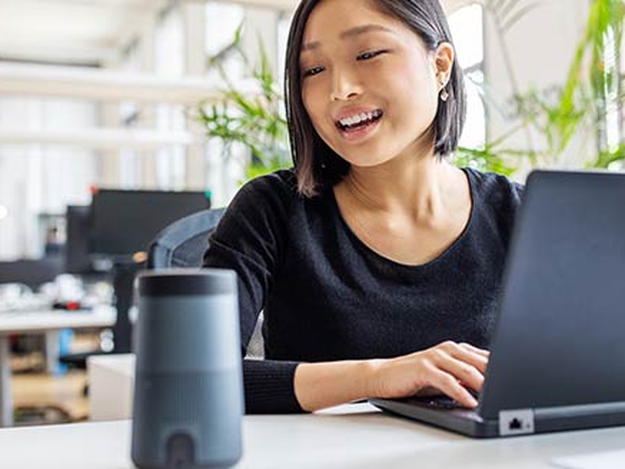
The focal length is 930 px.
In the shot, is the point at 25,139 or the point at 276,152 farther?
the point at 25,139

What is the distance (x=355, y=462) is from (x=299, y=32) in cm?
75

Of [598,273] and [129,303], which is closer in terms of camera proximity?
[598,273]

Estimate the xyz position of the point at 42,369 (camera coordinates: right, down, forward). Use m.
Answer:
(-2.39, 1.20, 8.37)

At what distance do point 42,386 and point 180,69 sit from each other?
410cm

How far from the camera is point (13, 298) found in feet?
16.5

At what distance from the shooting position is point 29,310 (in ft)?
14.9

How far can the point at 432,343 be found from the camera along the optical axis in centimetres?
134

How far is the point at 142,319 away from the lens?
26.6 inches

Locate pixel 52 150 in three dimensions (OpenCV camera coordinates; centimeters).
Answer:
(-349, -113, 1271)

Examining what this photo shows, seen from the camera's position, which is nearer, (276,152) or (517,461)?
(517,461)

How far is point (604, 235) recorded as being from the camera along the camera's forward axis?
791 mm

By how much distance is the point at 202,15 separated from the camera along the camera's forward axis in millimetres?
9445

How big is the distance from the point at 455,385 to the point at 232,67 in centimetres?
781

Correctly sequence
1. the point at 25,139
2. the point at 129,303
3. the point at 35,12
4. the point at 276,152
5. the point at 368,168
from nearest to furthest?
1. the point at 368,168
2. the point at 276,152
3. the point at 129,303
4. the point at 25,139
5. the point at 35,12

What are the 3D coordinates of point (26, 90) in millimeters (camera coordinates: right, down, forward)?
(-1573, -792, 5211)

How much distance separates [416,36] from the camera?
1355 millimetres

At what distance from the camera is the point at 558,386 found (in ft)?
2.82

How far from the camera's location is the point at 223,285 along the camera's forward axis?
684 mm

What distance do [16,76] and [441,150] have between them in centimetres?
401

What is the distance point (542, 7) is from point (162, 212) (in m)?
2.10

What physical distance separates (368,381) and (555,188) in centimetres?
37

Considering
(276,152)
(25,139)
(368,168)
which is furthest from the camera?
(25,139)
